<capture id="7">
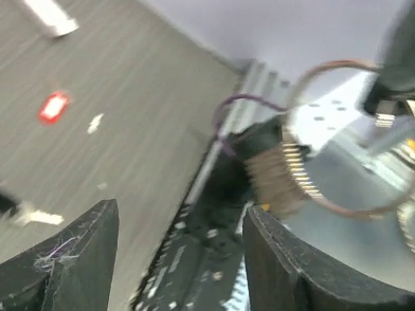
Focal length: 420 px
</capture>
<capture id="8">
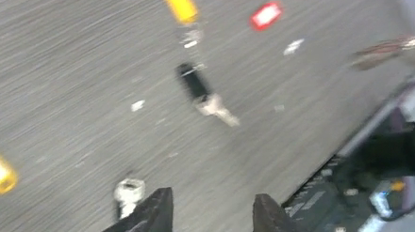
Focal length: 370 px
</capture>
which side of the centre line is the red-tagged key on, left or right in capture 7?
Left
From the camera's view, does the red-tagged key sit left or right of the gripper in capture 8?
Right
